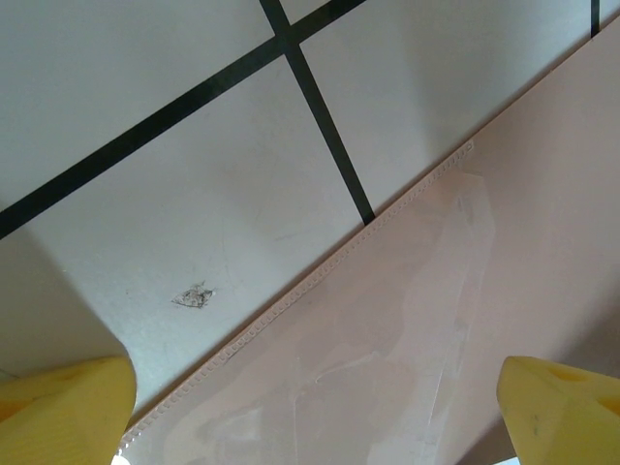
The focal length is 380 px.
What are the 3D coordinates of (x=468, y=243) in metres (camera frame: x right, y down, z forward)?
(0.056, 0.003, 0.134)

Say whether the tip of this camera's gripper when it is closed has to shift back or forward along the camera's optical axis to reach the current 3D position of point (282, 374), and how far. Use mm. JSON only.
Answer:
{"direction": "forward", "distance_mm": 22}

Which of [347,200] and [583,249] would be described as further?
[583,249]

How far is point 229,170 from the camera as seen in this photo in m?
0.09

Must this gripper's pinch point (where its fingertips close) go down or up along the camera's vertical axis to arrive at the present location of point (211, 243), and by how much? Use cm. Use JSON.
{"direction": "up", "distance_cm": 3.2}

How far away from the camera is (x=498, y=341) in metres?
0.17

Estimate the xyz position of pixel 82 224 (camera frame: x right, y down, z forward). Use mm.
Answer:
(-45, -2, 76)

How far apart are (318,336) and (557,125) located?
0.11 metres

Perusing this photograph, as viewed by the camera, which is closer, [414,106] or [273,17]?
[273,17]

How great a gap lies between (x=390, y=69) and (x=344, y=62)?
0.01 m

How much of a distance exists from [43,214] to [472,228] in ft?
0.40

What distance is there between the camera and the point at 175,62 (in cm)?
7.3

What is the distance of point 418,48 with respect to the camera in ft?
0.32

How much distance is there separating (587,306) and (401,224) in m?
0.15

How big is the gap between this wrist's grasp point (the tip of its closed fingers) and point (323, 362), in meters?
0.03

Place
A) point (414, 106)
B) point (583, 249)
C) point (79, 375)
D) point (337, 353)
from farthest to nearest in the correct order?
point (583, 249) > point (337, 353) > point (414, 106) > point (79, 375)

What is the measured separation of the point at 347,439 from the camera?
0.475 feet

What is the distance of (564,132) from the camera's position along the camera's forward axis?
137 mm

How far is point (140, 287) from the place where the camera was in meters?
0.09

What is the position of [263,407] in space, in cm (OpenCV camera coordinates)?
(-1.4, 5.3, 11.7)

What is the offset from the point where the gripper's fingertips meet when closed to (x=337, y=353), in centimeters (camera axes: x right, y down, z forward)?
(0.8, 0.4, 3.0)

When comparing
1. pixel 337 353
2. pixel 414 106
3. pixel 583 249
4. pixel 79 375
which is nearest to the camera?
pixel 79 375

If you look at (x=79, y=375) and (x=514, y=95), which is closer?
(x=79, y=375)

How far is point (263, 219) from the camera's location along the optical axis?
95mm

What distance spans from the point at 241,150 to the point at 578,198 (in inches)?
5.71

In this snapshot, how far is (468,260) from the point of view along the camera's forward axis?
0.14 metres

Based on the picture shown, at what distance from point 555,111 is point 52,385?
162 mm
